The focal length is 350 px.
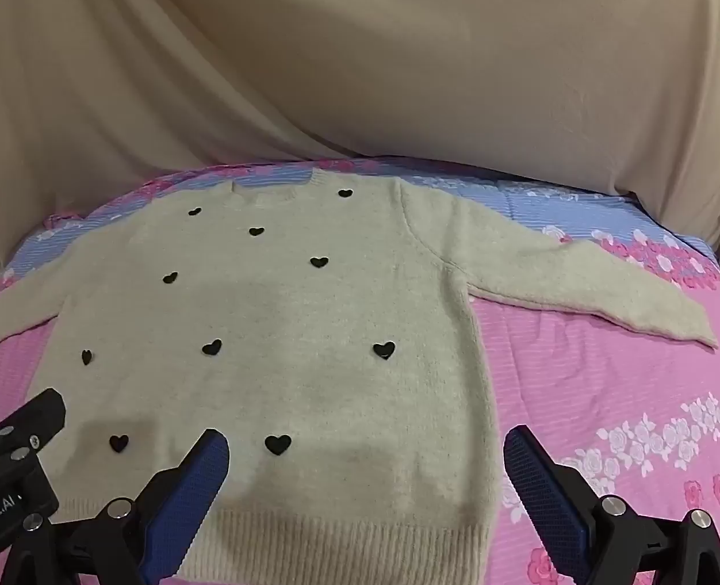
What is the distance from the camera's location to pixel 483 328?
344 mm

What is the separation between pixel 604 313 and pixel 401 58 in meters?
0.400

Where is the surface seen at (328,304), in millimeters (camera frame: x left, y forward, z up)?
(31, 343, -11)

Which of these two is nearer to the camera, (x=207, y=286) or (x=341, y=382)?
(x=341, y=382)

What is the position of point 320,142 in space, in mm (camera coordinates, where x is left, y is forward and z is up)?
(67, 573, 261)

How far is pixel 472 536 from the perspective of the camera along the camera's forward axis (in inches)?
7.30

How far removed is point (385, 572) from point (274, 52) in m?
0.572

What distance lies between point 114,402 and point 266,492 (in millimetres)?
171

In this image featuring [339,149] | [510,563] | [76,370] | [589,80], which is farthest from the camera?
[339,149]

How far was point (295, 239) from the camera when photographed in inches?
16.27

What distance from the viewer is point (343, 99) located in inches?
18.46

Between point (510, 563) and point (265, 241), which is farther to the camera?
point (265, 241)

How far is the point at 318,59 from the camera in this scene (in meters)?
0.402

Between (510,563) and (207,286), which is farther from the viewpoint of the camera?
(207,286)

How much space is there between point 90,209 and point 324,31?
58.9 cm

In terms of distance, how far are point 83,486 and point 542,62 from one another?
685 millimetres

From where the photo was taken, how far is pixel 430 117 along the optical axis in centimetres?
47.0

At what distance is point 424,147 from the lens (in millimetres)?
533

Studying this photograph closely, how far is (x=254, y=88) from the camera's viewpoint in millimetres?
467

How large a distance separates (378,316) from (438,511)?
18.2cm

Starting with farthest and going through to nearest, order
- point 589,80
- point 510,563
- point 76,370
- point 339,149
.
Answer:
1. point 339,149
2. point 589,80
3. point 76,370
4. point 510,563

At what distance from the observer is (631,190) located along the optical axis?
19.43 inches

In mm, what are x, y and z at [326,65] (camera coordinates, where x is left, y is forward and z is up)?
(46, 412, 313)
